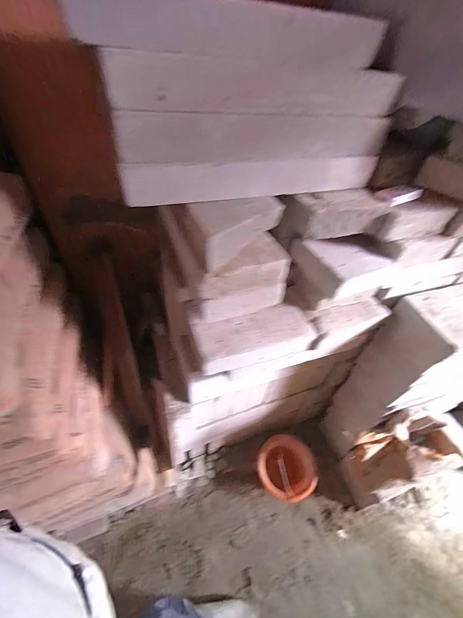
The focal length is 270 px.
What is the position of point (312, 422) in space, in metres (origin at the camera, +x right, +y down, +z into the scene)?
(0.403, 0.563, 1.357)

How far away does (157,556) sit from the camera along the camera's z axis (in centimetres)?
104.6

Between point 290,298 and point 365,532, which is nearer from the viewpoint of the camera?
point 290,298

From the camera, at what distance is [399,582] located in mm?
1061

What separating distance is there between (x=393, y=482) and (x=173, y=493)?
888 mm

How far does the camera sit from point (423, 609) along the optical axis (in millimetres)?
1012

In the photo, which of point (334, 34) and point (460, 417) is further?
point (460, 417)

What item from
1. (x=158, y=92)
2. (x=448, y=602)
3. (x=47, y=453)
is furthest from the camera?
(x=448, y=602)

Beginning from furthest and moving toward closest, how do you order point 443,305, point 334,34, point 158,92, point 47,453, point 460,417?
point 460,417, point 443,305, point 47,453, point 334,34, point 158,92

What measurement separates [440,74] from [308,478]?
1.332 m

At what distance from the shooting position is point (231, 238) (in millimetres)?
512

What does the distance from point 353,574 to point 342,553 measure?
0.069m

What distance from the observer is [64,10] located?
0.519 metres

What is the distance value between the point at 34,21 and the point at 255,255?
0.684 meters

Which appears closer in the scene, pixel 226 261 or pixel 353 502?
pixel 226 261

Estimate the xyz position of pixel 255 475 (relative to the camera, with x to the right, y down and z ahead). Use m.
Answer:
(0.111, 0.766, 1.257)

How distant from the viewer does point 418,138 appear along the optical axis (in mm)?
646

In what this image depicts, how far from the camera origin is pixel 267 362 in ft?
2.432

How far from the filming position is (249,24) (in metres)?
0.463

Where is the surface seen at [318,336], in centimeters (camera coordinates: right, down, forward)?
(23.3, 7.2, 72.9)

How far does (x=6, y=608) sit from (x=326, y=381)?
3.591 ft

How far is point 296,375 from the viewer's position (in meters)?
1.001

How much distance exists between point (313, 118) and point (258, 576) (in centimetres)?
147.0
